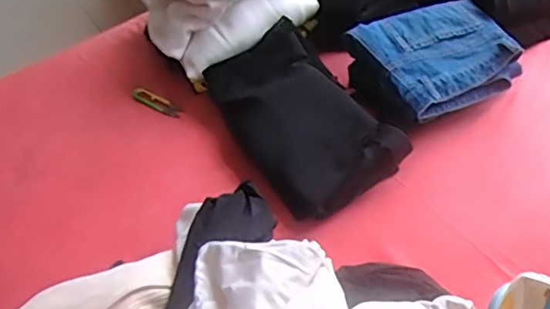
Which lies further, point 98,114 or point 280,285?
point 98,114

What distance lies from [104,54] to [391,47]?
58.0 cm

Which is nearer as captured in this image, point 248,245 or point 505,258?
point 248,245

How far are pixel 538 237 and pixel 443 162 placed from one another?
0.19m

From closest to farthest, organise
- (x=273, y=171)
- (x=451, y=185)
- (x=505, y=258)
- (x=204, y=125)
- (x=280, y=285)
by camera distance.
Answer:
(x=280, y=285)
(x=505, y=258)
(x=451, y=185)
(x=273, y=171)
(x=204, y=125)

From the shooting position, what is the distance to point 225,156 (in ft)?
3.44

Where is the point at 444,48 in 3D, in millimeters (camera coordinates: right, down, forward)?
(285, -178, 986)

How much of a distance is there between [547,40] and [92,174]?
2.789 feet

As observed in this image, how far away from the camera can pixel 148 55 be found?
121.6cm

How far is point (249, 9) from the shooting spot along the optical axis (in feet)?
3.55

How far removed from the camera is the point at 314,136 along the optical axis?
37.94 inches

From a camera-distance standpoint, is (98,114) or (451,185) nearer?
(451,185)

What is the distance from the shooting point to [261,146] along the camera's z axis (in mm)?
1008

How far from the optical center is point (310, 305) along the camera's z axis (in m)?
0.59

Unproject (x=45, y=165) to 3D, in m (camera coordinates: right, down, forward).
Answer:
(-0.392, 0.018, 1.072)

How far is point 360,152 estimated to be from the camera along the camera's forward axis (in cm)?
90.8

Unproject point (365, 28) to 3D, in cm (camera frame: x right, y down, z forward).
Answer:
(15.6, -21.9, 102.4)

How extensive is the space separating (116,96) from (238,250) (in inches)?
22.99

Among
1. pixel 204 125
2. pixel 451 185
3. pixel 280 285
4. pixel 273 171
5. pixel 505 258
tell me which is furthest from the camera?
pixel 204 125

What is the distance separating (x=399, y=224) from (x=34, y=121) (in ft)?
2.25

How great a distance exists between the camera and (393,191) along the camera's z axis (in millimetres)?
917

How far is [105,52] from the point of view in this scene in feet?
4.03

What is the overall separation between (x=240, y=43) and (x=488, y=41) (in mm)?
442
